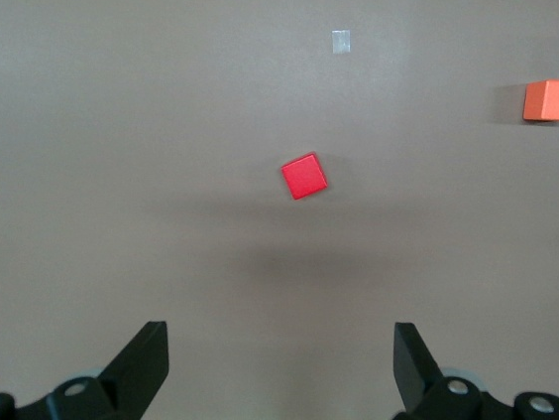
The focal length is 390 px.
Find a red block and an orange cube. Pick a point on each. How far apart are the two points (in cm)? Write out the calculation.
Red block: at (303, 177), depth ≈ 51.8 cm
Orange cube: at (553, 101), depth ≈ 48.3 cm
Offset across the image ≈ 33.1 cm
Depth offset = 51.8 − 48.3 = 3.5 cm
Total distance = √(offset across the image² + depth offset²) = √(33.1² + 3.5²) = 33.3 cm
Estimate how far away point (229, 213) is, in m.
0.572
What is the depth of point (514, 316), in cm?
58.3
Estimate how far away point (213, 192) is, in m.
0.567
